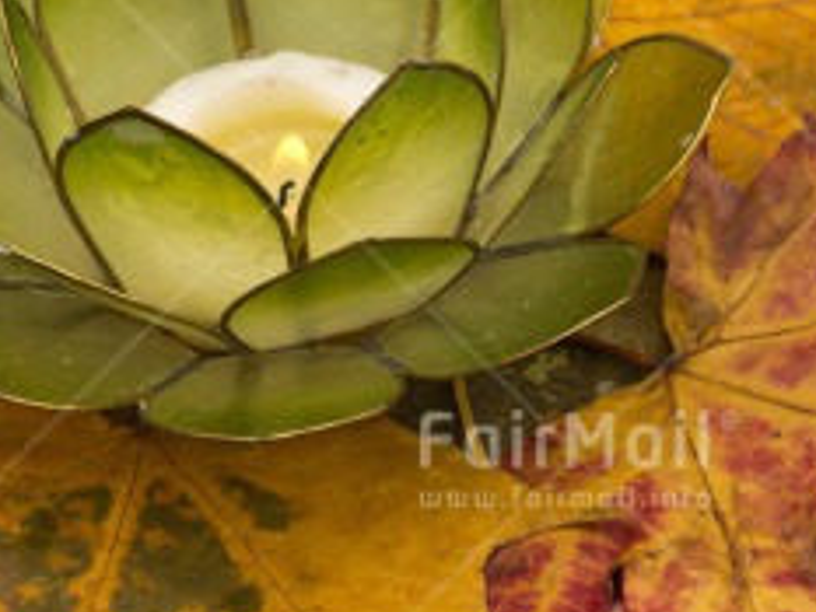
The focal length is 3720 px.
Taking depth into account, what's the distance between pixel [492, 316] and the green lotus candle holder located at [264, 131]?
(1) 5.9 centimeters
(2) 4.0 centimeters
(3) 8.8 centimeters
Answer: 1
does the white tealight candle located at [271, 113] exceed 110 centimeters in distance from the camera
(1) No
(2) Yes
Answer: 1
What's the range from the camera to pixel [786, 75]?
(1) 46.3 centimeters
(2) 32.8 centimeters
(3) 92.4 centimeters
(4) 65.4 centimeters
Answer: 4
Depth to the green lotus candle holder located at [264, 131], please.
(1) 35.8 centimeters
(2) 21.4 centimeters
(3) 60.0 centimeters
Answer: 3
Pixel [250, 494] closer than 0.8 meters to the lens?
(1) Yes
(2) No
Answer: 1
